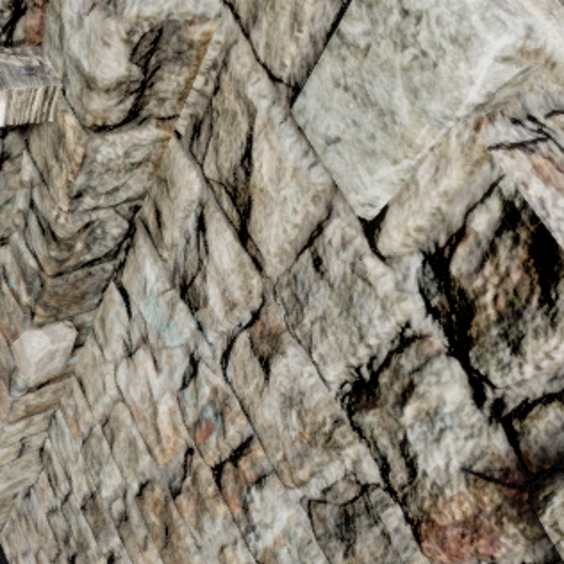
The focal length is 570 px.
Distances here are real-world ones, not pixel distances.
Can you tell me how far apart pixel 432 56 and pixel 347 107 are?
229 millimetres

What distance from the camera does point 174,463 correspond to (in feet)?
8.12

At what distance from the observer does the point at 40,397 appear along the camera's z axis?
3109 millimetres

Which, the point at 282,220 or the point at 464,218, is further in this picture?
the point at 282,220

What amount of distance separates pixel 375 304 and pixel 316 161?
410mm

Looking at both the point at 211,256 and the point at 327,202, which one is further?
the point at 211,256

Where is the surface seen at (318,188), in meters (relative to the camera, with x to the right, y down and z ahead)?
(0.08, -0.23, 1.65)

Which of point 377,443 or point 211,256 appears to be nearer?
point 377,443

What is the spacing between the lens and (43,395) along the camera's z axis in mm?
3119

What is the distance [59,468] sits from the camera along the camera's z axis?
11.7 ft

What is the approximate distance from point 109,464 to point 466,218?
240 centimetres

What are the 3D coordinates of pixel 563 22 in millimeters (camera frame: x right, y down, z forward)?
(663, -607, 1717)

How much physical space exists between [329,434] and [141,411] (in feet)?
3.86

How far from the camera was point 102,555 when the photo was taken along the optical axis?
3319 millimetres

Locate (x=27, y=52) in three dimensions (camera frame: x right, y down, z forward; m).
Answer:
(-0.81, -0.71, 1.85)

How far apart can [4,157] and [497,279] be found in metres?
1.73

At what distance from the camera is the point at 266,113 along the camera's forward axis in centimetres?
175

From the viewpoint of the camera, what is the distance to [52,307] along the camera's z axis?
2.45m

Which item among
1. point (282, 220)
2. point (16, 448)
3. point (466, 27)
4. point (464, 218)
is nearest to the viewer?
point (466, 27)

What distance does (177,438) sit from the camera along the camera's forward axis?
7.91ft

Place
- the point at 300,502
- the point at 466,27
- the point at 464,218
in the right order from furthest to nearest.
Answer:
1. the point at 300,502
2. the point at 464,218
3. the point at 466,27

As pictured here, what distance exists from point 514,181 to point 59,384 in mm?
2655

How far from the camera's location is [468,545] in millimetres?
1456
